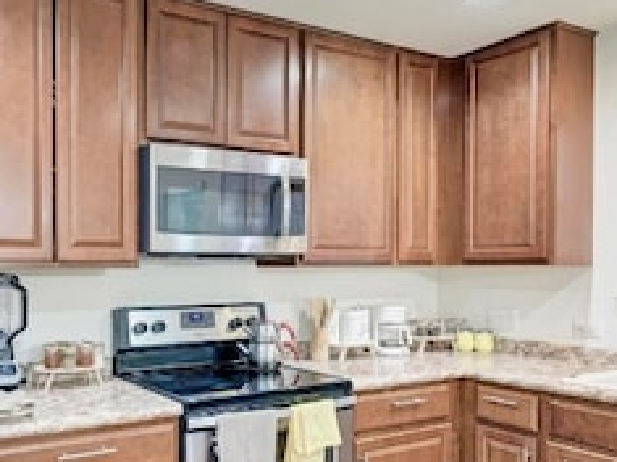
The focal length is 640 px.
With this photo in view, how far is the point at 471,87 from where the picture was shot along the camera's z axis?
11.8 feet

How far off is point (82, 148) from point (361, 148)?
1.45 m

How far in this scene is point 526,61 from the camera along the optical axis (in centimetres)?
338

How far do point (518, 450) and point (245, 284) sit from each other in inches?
52.9

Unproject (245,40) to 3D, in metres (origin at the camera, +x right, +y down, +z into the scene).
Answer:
(-0.30, -0.81, 2.80)

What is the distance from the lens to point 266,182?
2781 mm

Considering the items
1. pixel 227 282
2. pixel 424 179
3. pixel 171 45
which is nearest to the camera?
pixel 171 45

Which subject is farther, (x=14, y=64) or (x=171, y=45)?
(x=171, y=45)

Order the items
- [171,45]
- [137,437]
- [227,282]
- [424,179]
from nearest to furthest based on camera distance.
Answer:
[137,437] < [171,45] < [227,282] < [424,179]

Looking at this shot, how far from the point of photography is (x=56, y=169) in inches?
87.0

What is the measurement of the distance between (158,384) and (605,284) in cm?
217

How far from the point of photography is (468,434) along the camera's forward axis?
307 cm

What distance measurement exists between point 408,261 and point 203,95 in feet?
4.64

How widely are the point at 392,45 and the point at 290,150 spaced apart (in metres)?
0.86

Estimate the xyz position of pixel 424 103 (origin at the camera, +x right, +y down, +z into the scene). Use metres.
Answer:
(0.53, -0.64, 3.56)

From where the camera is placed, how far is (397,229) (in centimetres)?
341

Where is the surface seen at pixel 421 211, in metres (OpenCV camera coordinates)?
(0.52, -0.09, 3.53)

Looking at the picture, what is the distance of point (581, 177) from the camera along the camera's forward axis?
3393 mm

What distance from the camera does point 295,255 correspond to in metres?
2.93

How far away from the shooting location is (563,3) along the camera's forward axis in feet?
9.97

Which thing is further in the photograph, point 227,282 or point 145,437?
point 227,282

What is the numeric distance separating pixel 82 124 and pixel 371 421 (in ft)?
5.42

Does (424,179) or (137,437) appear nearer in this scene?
(137,437)
